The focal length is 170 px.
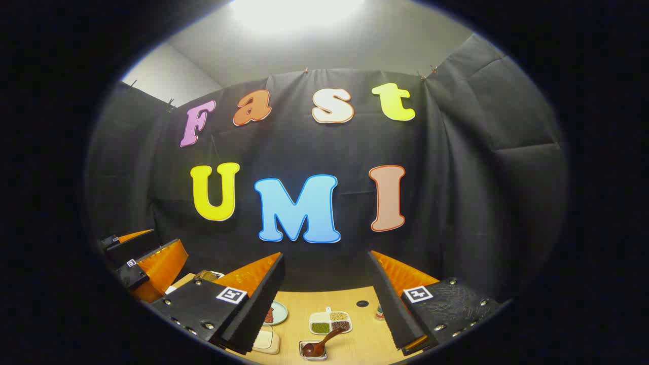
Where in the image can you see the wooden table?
(355, 339)

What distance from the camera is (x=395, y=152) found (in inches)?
24.60

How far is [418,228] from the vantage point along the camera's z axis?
0.60 meters

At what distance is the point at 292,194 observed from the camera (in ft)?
2.04

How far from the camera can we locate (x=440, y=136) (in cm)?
58.7

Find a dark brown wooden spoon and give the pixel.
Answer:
(320, 344)

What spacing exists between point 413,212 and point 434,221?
0.12 metres

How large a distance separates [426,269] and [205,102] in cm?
158.1

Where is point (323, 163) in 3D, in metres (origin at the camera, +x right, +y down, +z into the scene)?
(-0.005, -0.100, 0.630)

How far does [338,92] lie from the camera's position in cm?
66.4

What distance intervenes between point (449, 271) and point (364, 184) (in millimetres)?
604

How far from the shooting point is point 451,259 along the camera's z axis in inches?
18.37

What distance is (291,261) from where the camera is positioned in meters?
0.61

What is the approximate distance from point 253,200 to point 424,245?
775 mm

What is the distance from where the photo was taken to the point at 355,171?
62.3 centimetres

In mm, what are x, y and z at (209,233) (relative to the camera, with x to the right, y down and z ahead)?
(-559, 258, 610)
